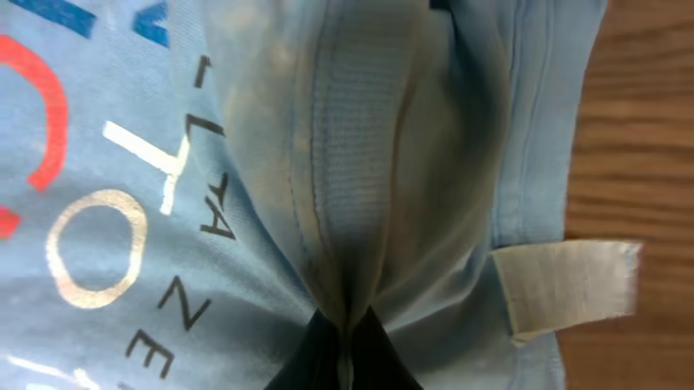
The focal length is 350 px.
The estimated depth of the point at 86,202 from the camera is 13.1 cm.
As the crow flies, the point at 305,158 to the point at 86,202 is 8.7 cm.
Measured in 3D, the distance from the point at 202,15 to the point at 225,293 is 9.6 cm.
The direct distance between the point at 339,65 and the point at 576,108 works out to 7.4 cm.
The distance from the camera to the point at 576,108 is 10.7 cm.
